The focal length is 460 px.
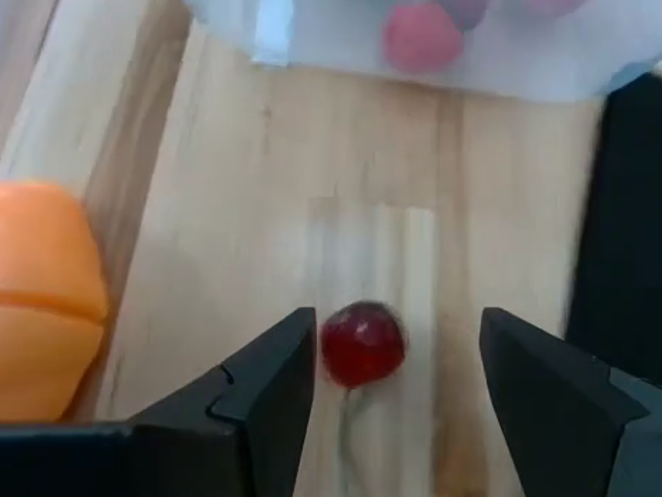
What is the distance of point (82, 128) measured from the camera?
147 mm

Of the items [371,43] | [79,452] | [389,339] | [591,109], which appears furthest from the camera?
[591,109]

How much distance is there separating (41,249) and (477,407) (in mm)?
116

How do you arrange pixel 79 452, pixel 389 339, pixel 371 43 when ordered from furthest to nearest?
pixel 371 43 → pixel 389 339 → pixel 79 452

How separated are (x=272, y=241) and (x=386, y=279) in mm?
36

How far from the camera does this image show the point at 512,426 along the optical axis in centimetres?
8.5

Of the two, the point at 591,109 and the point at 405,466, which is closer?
the point at 405,466

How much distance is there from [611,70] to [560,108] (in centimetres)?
2.6

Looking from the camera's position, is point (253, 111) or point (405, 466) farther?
point (253, 111)

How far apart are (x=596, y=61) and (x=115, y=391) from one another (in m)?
0.165

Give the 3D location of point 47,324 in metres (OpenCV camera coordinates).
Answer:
(-0.062, 0.017, 0.104)

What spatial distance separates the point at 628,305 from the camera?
5.20 inches

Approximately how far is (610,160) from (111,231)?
6.33 inches

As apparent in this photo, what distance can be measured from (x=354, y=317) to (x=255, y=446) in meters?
0.057

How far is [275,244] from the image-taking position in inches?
5.43

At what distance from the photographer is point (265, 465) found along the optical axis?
0.067 metres

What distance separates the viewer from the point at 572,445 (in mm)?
66

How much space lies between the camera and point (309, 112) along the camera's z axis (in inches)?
6.08

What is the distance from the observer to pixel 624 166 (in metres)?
0.148

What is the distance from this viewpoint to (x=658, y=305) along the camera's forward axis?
132 millimetres

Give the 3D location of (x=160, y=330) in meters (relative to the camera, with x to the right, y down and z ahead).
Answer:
(-0.046, 0.022, 0.128)

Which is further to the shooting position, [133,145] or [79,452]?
[133,145]

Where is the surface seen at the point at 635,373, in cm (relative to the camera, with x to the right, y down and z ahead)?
(8.8, 3.6, 12.4)
